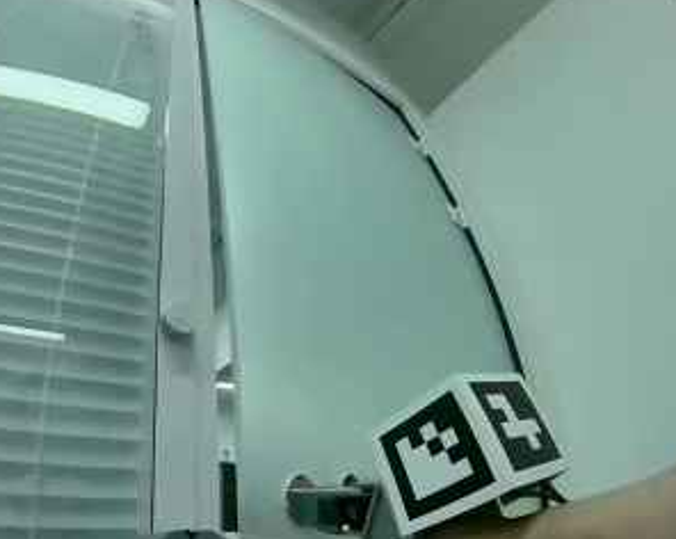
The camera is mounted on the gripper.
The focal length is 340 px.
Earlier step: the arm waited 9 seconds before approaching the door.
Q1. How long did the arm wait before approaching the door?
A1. The arm waited 9 seconds before approaching the door.

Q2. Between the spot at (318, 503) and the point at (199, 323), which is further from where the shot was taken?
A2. The point at (199, 323).

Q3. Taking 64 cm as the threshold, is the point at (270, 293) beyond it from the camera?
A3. No.

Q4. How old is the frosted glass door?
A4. I can't tell the age of the door from a photo.

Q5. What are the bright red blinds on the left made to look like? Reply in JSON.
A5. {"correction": "The blinds on the left are not bright red; they look pale grey-white with horizontal slats."}

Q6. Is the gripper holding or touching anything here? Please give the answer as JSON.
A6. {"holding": null, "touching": "unclear", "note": "No object is clearly seen held in a gripper; any contact near the metal fitting at the bottom can't be made out for certain."}

